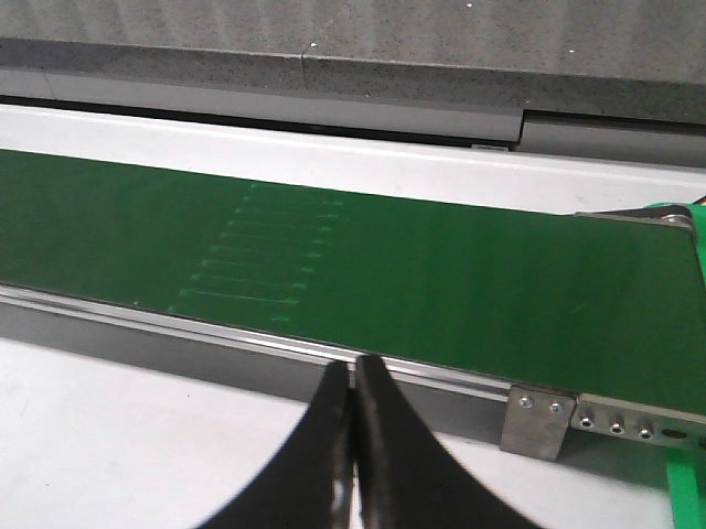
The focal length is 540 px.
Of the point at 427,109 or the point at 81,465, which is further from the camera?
the point at 427,109

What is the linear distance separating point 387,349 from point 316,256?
0.306 feet

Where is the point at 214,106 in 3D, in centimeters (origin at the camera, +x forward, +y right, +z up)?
(62.3, -15.4, 16.6)

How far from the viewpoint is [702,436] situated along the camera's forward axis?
10.95 inches

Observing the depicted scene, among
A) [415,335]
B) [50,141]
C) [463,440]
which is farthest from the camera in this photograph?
[50,141]

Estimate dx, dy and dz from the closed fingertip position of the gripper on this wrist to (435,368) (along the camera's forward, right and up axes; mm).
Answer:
(192, 46, -35)

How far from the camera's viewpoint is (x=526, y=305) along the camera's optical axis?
1.097 feet

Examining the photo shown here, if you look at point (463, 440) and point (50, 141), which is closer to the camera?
point (463, 440)

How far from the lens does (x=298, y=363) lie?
0.34 metres

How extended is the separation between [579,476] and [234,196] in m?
0.31

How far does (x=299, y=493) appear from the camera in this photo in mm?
68

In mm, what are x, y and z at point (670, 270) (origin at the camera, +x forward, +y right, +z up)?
(347, 203, -12)

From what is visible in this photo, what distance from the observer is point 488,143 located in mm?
581

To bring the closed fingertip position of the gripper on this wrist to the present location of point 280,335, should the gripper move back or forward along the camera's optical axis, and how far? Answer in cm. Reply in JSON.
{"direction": "forward", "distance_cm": 21.6}

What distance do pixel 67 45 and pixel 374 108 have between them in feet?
1.17

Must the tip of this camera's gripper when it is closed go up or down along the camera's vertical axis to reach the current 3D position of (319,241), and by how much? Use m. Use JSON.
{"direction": "up", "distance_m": 0.039}

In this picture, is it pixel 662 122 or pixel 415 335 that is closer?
pixel 415 335

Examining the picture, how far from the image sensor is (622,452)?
33.6 cm

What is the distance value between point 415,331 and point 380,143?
325 mm

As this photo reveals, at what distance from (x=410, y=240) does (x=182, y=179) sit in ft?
0.67

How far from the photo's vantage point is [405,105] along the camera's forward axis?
22.70 inches

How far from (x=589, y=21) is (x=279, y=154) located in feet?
1.16

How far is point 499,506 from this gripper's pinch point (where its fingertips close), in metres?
0.06

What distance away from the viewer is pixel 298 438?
0.269 feet

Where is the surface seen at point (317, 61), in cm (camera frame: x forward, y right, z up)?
(54.7, -3.3, 19.2)

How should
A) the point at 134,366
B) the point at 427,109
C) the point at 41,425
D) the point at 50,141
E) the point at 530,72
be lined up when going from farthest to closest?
the point at 50,141, the point at 427,109, the point at 530,72, the point at 134,366, the point at 41,425

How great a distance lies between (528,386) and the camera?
0.30 meters
